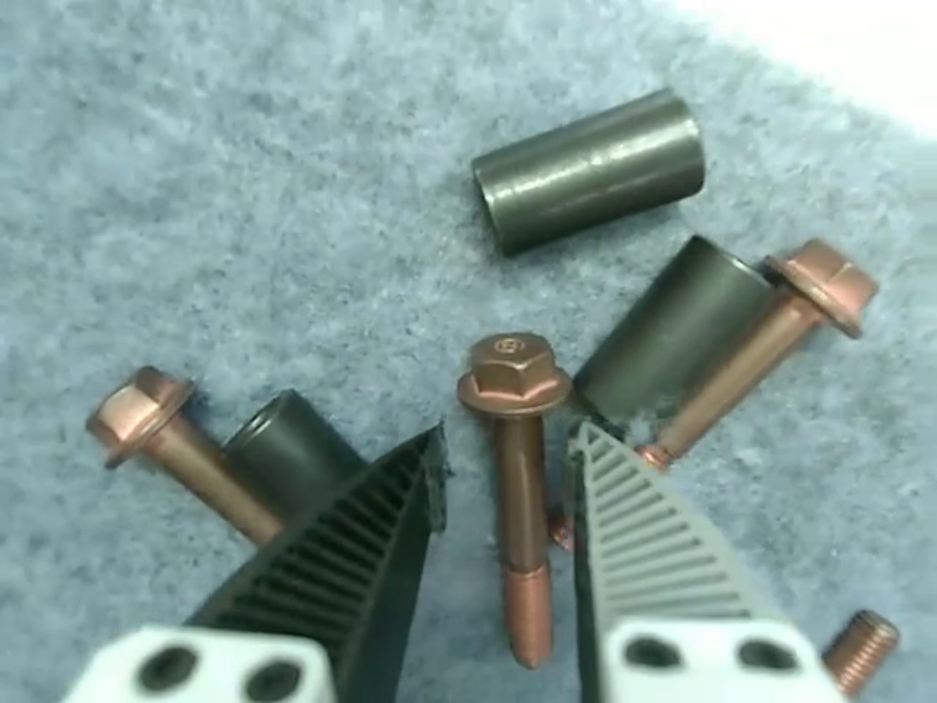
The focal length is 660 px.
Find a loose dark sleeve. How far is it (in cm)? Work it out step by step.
Position in the image: (589, 167)
Edges: (488, 211), (700, 134)
Size in the image = √((700 - 488)² + (211 - 134)²) = 226 px
Real size ≈ 3.6 cm
Depth = focal length · real size / size in the image = 660 · 3.6 / 226 = 10.5 cm
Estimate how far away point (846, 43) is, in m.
0.118
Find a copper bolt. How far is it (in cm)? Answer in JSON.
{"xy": [516, 441], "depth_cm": 12.3}
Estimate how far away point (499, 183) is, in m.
0.106
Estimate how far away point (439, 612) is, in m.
0.144
